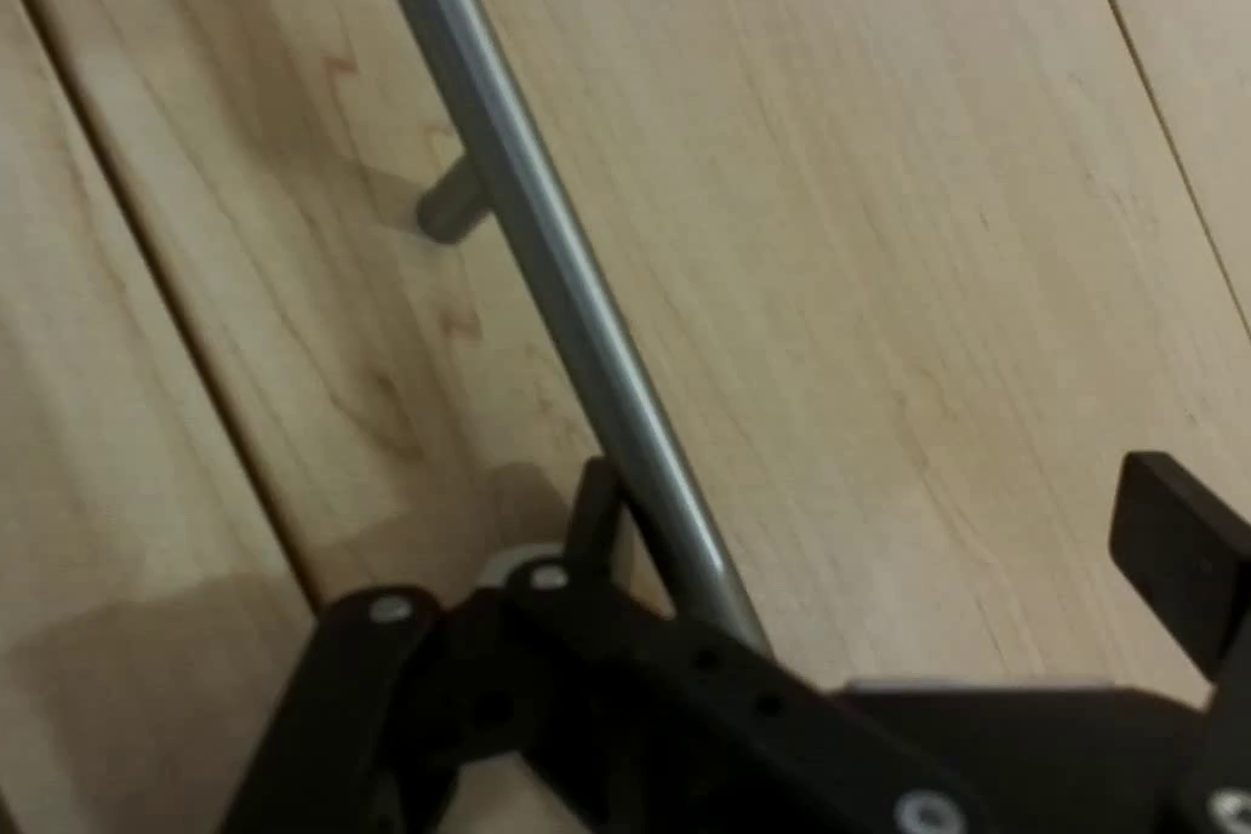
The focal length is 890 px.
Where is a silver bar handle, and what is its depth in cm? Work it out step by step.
Location: (521, 193)
Endpoints: (544, 320), (608, 291)
Span in the image = sqrt((608 - 544)**2 + (320 - 291)**2) = 70 px
Real span ~ 1.0 cm
Depth = focal length * real span / span in the image = 890 * 1.0 / 70 = 12.7 cm
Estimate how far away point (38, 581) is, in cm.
10.0
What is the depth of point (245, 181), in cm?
12.9
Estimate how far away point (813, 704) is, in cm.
8.5
